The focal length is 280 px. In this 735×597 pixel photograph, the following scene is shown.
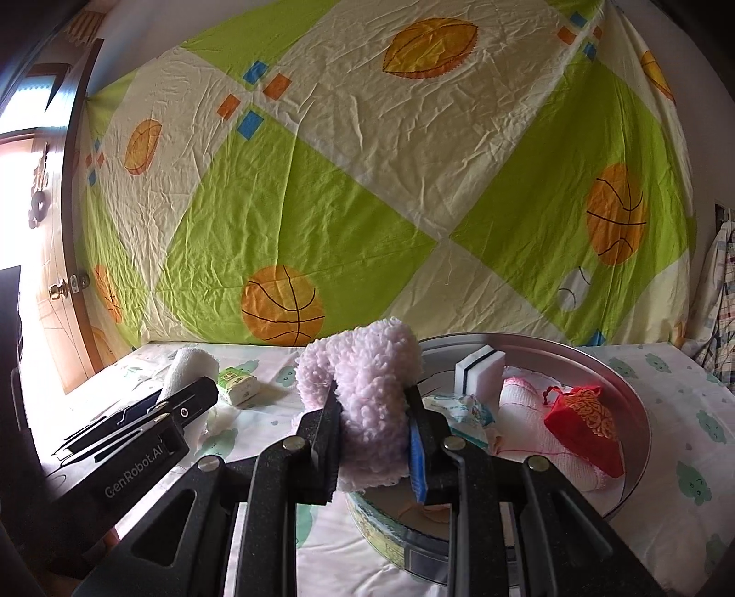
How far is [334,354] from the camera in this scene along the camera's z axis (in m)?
0.122

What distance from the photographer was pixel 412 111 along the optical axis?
0.955 ft

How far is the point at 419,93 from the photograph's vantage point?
0.918 feet

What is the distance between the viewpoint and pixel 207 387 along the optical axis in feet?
0.479

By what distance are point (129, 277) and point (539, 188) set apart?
0.804 meters

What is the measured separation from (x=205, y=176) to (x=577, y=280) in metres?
0.607

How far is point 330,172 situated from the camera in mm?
335

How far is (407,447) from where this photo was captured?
0.090 meters

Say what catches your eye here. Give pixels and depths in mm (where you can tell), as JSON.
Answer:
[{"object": "round tin", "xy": [639, 404]}, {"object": "pink fluffy cloth", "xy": [368, 400], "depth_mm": 95}]

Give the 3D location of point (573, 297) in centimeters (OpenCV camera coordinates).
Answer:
(31.0, -2.9, 35.0)

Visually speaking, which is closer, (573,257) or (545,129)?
(545,129)

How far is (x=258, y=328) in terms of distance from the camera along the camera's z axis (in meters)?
0.454

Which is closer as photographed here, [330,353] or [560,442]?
[330,353]

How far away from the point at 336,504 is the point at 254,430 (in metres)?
0.139

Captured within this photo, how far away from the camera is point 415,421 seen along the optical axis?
0.289ft

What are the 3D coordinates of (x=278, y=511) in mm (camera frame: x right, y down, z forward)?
(-21, 44, 50)

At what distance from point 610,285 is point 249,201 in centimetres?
57.5

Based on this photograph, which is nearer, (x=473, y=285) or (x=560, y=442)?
(x=560, y=442)
